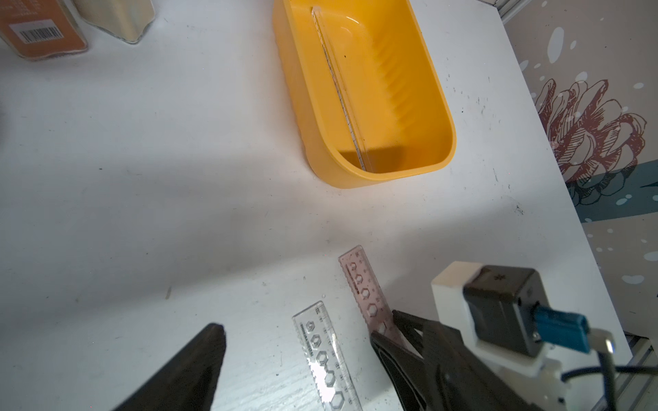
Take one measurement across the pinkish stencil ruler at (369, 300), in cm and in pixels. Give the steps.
Actual size ≈ 2.9 cm
Edge pixels: (358, 305), (383, 294)
Size in the image = √((383 - 358)² + (305 - 294)²) = 27 px
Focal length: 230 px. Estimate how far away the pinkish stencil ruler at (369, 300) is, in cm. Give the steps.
Distance from the camera = focal length × actual size / size in the image = 230 × 2.9 / 27 = 24.7 cm
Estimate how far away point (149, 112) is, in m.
0.197
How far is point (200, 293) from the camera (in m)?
0.180
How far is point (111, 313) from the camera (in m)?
0.158
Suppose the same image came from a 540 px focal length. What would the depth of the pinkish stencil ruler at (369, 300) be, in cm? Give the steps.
Distance from the camera = focal length × actual size / size in the image = 540 × 2.9 / 27 = 58.0 cm
